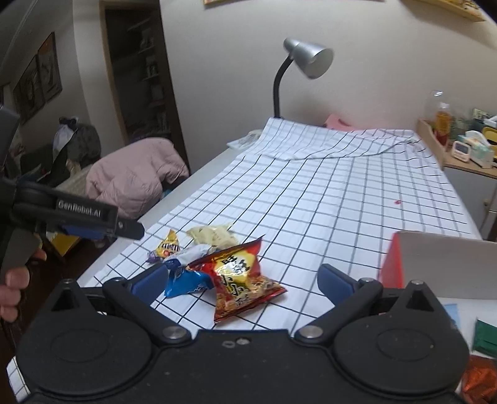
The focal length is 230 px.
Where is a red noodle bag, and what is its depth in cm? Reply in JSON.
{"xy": [242, 279], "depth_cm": 26.9}
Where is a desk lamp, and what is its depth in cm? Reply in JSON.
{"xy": [307, 58], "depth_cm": 60.4}
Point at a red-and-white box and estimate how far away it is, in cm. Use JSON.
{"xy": [434, 263], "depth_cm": 21.8}
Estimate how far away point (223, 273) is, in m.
0.270
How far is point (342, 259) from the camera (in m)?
0.347
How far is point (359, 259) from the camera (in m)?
0.339
